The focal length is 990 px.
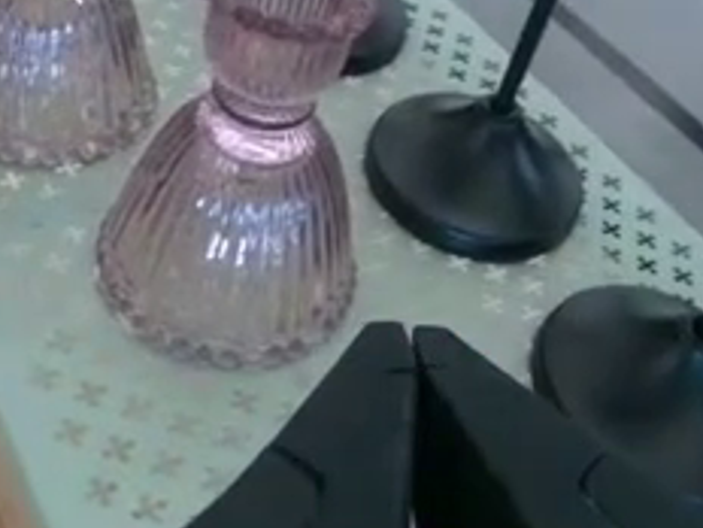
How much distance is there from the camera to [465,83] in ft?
1.155

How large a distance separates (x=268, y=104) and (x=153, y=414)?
0.252ft

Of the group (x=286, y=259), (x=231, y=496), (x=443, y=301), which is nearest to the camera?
(x=231, y=496)

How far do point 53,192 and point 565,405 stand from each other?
146 millimetres

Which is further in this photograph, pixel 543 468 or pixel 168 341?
pixel 168 341

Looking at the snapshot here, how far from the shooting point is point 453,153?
295 mm

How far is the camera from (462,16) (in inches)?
15.08

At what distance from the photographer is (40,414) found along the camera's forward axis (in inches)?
8.72

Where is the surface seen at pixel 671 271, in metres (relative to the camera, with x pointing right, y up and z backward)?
(0.097, -0.002, -0.304)

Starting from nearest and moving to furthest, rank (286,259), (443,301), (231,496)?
(231,496) < (286,259) < (443,301)

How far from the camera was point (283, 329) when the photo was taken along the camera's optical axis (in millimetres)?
240

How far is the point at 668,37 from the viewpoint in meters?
2.492

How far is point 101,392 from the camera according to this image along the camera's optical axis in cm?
22.9

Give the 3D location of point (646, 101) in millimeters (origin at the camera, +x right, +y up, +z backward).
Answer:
(673, 372, -2267)

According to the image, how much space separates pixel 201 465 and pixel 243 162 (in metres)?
0.068

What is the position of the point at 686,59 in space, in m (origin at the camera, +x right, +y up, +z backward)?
(0.823, 0.505, -2.437)

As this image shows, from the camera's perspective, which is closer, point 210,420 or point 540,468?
point 540,468

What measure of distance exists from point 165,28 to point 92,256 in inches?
4.20

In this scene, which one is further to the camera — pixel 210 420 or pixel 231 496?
pixel 210 420

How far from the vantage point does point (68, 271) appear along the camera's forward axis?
0.250 meters

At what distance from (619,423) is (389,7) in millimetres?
186

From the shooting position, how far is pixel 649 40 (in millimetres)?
2474

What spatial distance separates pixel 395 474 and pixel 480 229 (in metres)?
0.216
